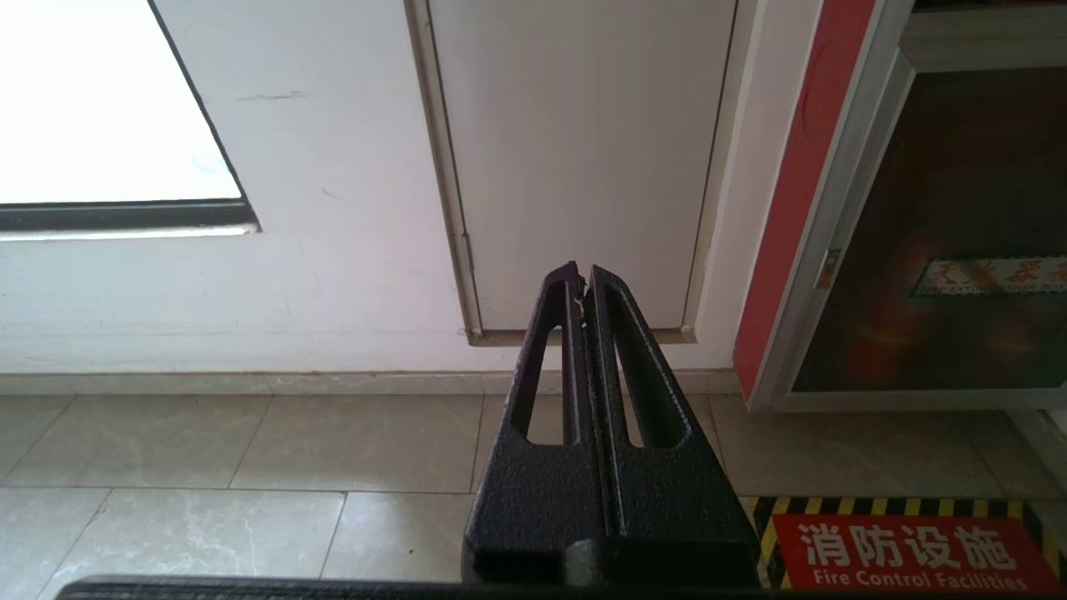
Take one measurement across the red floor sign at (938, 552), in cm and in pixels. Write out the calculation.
Actual size ≈ 52.7 cm
Endpoints: (775, 551), (1042, 553)
Apparent size = √((1042 - 775)² + (553 - 551)²) = 267 px
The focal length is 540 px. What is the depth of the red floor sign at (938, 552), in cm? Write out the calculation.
Depth = focal length × actual size / apparent size = 540 × 52.7 / 267 = 106.6 cm
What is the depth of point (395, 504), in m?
1.268
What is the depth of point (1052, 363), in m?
1.077
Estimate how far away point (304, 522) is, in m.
1.257
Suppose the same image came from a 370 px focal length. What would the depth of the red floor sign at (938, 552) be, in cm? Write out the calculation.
Depth = focal length × actual size / apparent size = 370 × 52.7 / 267 = 73.0 cm
